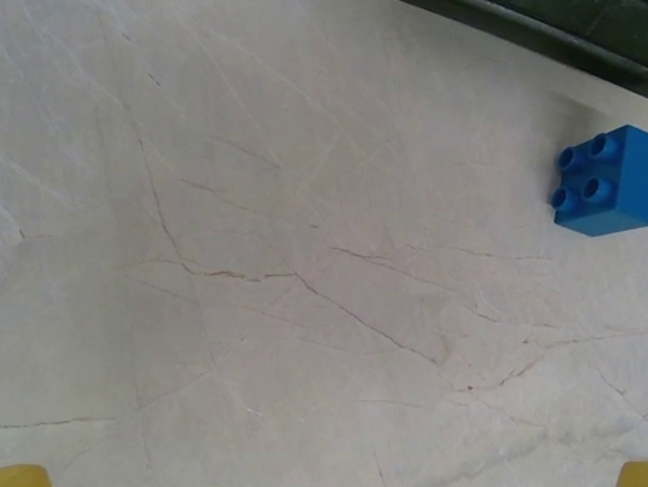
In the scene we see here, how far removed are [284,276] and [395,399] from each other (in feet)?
0.187

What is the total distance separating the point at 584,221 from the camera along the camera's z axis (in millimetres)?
206

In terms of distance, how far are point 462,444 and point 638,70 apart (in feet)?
0.473

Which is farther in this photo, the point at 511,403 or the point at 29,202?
the point at 511,403

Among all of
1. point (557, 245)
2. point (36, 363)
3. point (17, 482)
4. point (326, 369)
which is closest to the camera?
point (17, 482)

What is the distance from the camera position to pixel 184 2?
186 millimetres

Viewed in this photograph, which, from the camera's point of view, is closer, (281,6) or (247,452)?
(247,452)

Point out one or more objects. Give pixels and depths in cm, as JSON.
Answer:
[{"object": "black bin", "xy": [550, 10], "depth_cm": 18.2}]

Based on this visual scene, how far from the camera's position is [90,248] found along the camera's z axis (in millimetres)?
167

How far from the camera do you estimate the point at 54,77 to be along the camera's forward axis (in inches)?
6.74

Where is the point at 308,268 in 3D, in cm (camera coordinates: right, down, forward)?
(-0.5, 0.8, 18.6)

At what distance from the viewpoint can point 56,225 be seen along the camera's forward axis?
0.165 meters

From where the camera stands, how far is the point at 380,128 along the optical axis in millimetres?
201

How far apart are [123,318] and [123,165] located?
0.153ft

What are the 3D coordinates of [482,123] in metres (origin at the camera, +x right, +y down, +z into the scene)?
(0.060, -0.045, 0.213)

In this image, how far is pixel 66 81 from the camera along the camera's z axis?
172 millimetres

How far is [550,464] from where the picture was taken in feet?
0.665

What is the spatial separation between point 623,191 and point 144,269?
16.0cm
